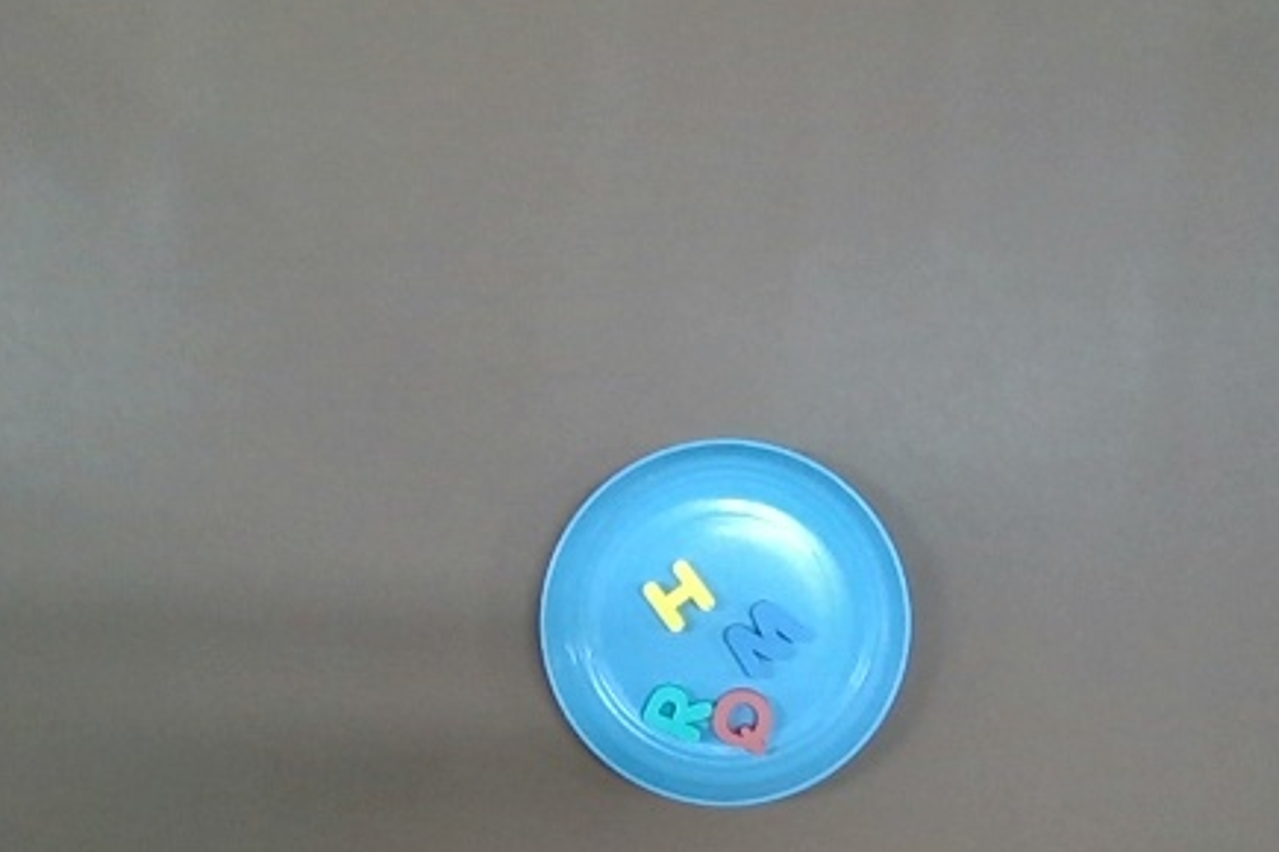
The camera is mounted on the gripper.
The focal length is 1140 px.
The breadth of the blue plate is about 19.6 centimeters.
The blue plate is at a depth of 62.2 centimeters.
